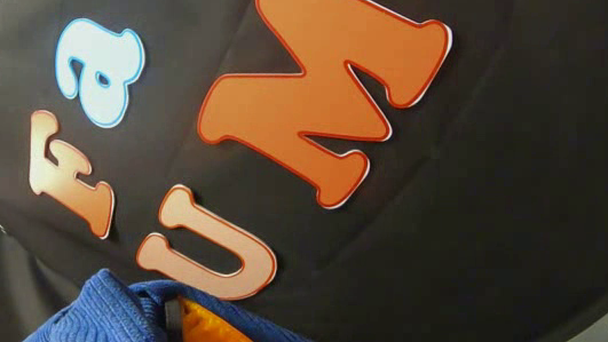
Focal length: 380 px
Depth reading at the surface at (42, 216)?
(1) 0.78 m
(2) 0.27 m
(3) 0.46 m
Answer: 1
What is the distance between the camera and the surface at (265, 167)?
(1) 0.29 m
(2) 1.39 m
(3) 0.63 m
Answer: 3
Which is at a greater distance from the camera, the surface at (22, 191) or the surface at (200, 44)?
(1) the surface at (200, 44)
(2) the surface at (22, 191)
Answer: 2
